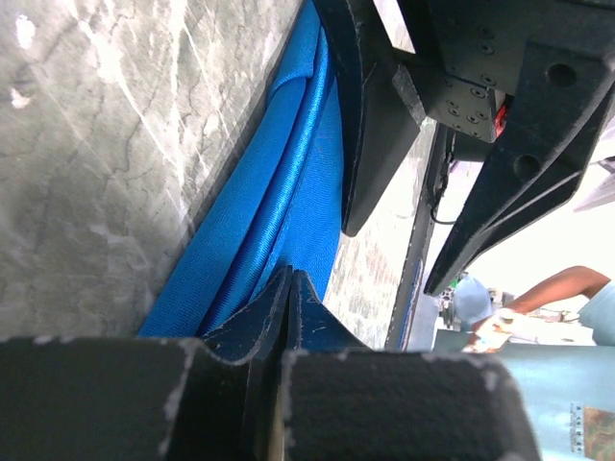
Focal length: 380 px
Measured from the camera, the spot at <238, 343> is 7.6 centimeters away.
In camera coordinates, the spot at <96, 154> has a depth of 8.0 centimeters.
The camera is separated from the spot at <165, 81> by 9.3 centimeters.
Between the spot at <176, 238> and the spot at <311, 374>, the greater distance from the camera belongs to the spot at <176, 238>.
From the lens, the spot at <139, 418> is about 3.0 centimeters away.
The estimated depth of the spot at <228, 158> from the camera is 11.9 centimeters.
